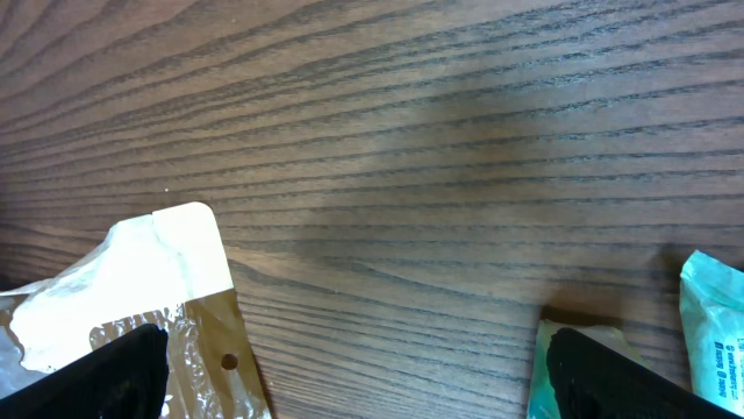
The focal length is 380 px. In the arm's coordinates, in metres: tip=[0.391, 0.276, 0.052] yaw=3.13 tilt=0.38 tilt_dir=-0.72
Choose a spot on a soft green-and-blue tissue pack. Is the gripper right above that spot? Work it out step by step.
Soft green-and-blue tissue pack: at (712, 297)
Spot straight below the gripper: (411, 270)
Offset right in the picture: about 0.086 m
Offset up in the picture: about 0.010 m, after correcting for the viewing angle (in raw pixels, the point is below the landing spot)
Picture right, in the arm's axes = (cos(yaw), sin(yaw)) = (cos(3.13), sin(3.13)) = (-1.000, 0.012)
Picture up, in the arm's axes = (-sin(yaw), cos(yaw)) = (-0.012, -1.000)
Move = offset right * picture right + offset up * picture up = 0.086 * (-1.000, 0.012) + 0.010 * (-0.012, -1.000) = (-0.086, -0.009) m
Goal = tip + move = (0.391, 0.276) + (-0.086, -0.009) = (0.305, 0.267) m
Distance to move = sqrt((-0.086)^2 + (-0.009)^2) = 0.086 m
Lined up (within 0.02 m)? 0.086 >= 0.02, so no
